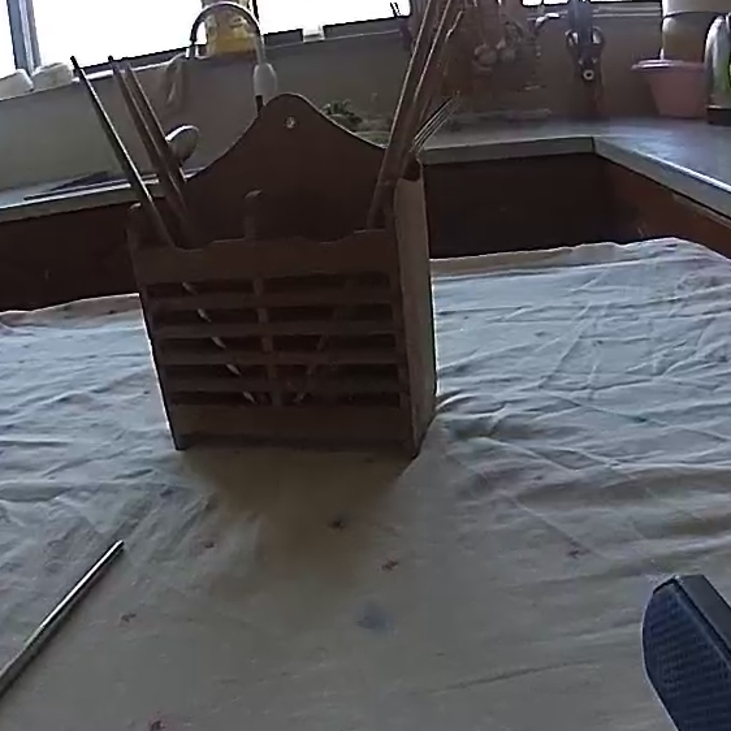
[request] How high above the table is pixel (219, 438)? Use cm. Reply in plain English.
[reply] Relative to the table, the height of pixel (219, 438) is 0.0 cm.
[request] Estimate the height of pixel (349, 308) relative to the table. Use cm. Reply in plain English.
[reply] Pixel (349, 308) is 7.7 cm above the table.
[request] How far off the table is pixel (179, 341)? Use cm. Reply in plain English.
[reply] Measured up from the table, pixel (179, 341) is at 6.1 cm.
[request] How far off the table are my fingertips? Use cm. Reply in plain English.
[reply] The tool tip's height over the table is 11.1 cm.
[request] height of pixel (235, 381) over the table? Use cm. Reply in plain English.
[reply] Measured up from the table, pixel (235, 381) is at 3.9 cm.
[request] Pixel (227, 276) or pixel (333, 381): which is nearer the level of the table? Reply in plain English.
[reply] Of pixel (227, 276) and pixel (333, 381), pixel (333, 381) is lower.
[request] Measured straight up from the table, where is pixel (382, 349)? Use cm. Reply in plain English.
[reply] Measured up from the table, pixel (382, 349) is at 5.5 cm.
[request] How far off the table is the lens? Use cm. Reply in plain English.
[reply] The lens's height over the table is 18.5 cm.
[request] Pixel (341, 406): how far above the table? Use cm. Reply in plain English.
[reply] Pixel (341, 406) is 2.5 cm above the table.
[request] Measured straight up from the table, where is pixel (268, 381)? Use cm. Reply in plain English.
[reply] Measured up from the table, pixel (268, 381) is at 3.9 cm.
